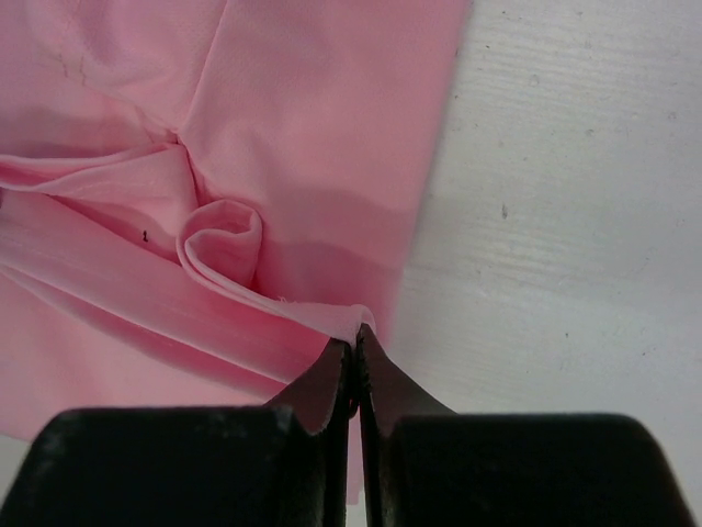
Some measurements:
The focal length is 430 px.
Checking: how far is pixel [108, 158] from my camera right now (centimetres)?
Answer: around 16 centimetres
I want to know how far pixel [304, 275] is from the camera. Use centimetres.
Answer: around 18 centimetres
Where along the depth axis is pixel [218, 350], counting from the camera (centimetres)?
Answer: around 16 centimetres
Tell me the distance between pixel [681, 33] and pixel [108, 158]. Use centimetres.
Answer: around 20 centimetres
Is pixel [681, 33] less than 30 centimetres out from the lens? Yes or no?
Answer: yes
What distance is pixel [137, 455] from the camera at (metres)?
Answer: around 0.03 metres
